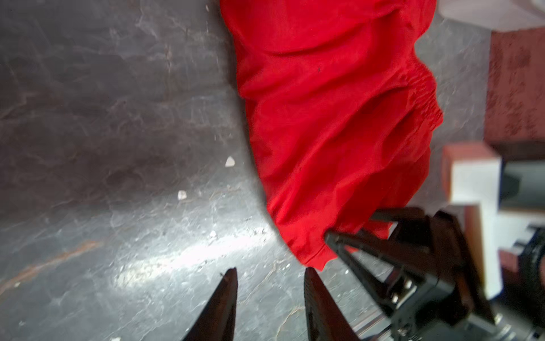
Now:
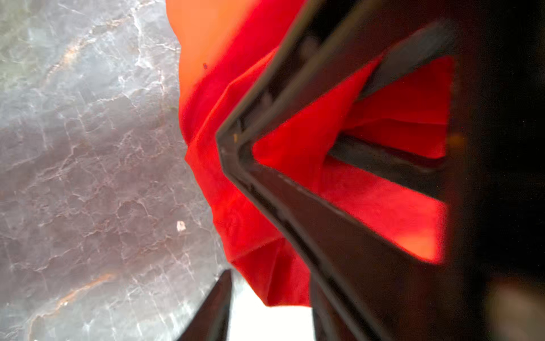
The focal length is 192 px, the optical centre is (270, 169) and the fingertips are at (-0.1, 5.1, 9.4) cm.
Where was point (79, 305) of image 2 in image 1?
[43, 281]
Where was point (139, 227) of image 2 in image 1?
[134, 196]
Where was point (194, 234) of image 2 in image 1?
[194, 202]
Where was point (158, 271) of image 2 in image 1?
[156, 234]
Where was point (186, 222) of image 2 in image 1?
[187, 192]
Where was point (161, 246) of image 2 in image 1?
[160, 213]
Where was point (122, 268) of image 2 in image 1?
[110, 236]
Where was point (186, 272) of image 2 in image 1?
[185, 232]
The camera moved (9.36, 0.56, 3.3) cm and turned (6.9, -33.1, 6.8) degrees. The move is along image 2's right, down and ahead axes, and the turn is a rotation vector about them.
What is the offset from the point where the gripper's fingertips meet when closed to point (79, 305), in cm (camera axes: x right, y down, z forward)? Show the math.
Match in image 1: (43, 281)
Lens distortion: small
Without the rotation = (43, 281) rotated by (-6.9, 33.1, -6.8) degrees = (216, 284)
Shift in x = 216 - 79 = 137 px
Pixels from centre = 216 - 270 = -54 px
Depth = (focal length · move right - pixels from centre · move ahead) / shift = (192 · 9.36 - (-54) · 3.3) / 137 = (1797.12 - (-178.2)) / 137 = 1975.32 / 137 = 14.4 cm
Right of the camera ≈ -14.4 cm
Down from the camera ≈ 9.5 cm
Offset = (right, down, depth) - fingertips = (-14.4, 9.5, 14.4) - (-0.1, 5.1, 9.4) = (-14.3, 4.4, 5.0) cm
Would closing now pinch that exact spot? no
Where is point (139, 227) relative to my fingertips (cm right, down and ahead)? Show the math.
Match in image 1: (134, 196)
Lens distortion: small
Without the rotation = (134, 196) rotated by (-6.9, 33.1, -6.8) degrees = (266, 221)
Shift in x = 266 - 139 = 127 px
Pixels from centre = 266 - 270 = -4 px
Depth = (focal length · move right - pixels from centre · move ahead) / shift = (192 · 9.36 - (-4) · 3.3) / 127 = (1797.12 - (-13.2)) / 127 = 1810.32 / 127 = 14.3 cm
Right of the camera ≈ -9.8 cm
Down from the camera ≈ 4.1 cm
Offset = (right, down, depth) - fingertips = (-9.8, 4.1, 14.3) - (-0.1, 5.1, 9.4) = (-9.7, -1.0, 4.9) cm
Would closing now pinch that exact spot? no
